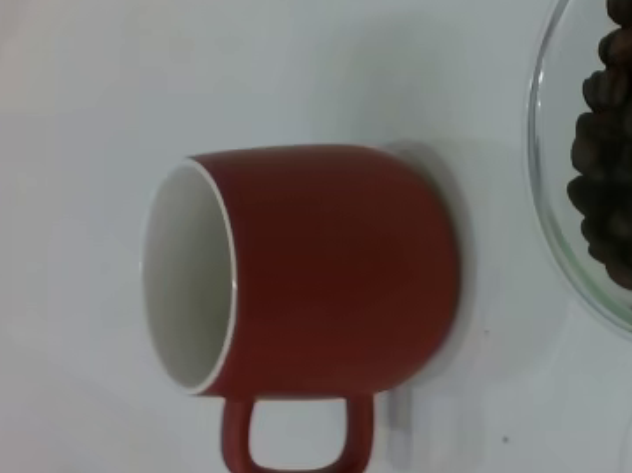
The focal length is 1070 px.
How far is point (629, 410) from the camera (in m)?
0.32
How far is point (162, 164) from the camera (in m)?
0.60
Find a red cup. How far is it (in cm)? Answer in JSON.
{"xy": [303, 268], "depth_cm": 34.0}
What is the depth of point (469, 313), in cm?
38.4
